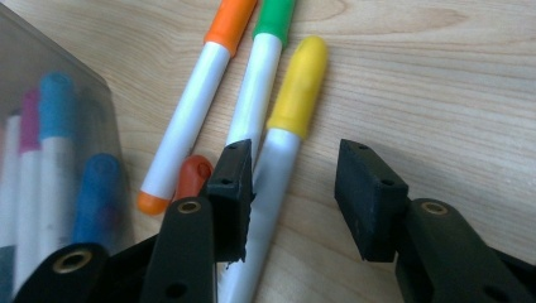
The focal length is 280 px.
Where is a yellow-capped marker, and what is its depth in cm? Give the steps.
Pixel: (302, 82)
Opposite edges: (284, 79), (318, 90)
Apparent size = √((318 - 284)² + (90 - 79)²) = 36 px
Real size ≈ 1.5 cm
Distance = focal length · real size / apparent size = 280 · 1.5 / 36 = 11.7 cm
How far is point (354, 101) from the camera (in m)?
0.122
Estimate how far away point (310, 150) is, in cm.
12.3
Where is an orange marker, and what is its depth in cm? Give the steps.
Pixel: (224, 34)
Opposite edges: (181, 98), (208, 110)
Apparent size = √((208 - 181)² + (110 - 98)²) = 30 px
Real size ≈ 1.4 cm
Distance = focal length · real size / apparent size = 280 · 1.4 / 30 = 13.1 cm
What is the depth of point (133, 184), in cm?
14.9
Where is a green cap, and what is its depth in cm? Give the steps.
Pixel: (268, 19)
Opposite edges: (259, 16), (290, 23)
Apparent size = √((290 - 259)² + (23 - 16)²) = 32 px
Real size ≈ 1.5 cm
Distance = focal length · real size / apparent size = 280 · 1.5 / 32 = 13.1 cm
